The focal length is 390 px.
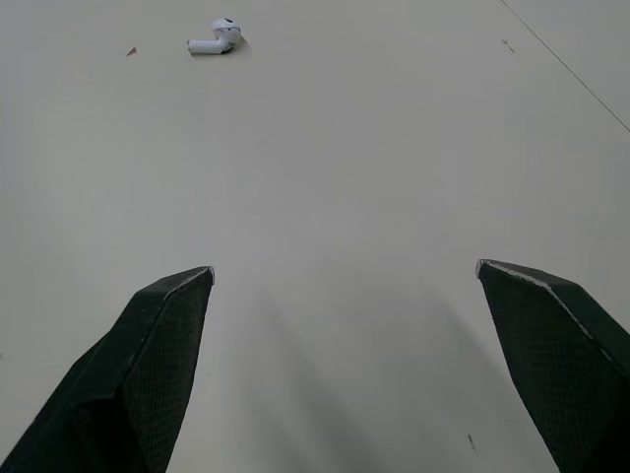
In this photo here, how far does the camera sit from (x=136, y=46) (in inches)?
8.64

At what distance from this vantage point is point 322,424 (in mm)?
139

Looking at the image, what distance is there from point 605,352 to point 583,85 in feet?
0.762

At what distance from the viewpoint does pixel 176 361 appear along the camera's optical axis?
7.5 centimetres

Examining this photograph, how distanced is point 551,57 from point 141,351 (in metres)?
0.278

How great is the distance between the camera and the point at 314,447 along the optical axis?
136mm

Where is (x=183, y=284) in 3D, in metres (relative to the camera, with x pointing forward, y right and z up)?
(0.083, -0.029, -0.010)

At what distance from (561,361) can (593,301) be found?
0.013 metres

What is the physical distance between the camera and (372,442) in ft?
0.448

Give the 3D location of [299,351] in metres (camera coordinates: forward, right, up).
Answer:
(0.148, -0.007, -0.044)

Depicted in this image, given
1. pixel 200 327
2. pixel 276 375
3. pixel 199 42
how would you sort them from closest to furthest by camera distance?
pixel 200 327 → pixel 276 375 → pixel 199 42

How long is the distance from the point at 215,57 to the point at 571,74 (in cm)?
21.4

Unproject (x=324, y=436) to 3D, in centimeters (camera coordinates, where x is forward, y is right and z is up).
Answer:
(13.8, 0.3, -7.2)

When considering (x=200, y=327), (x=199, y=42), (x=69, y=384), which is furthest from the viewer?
(x=199, y=42)

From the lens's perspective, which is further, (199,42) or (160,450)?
(199,42)

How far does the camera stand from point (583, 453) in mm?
64

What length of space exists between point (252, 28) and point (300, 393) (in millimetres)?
206

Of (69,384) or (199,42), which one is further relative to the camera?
(199,42)

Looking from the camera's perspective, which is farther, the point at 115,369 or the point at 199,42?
the point at 199,42

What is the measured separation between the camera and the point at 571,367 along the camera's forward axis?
6.6 cm

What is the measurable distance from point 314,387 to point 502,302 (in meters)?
0.081

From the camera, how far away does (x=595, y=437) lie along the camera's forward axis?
0.062 m

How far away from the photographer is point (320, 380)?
5.71 inches
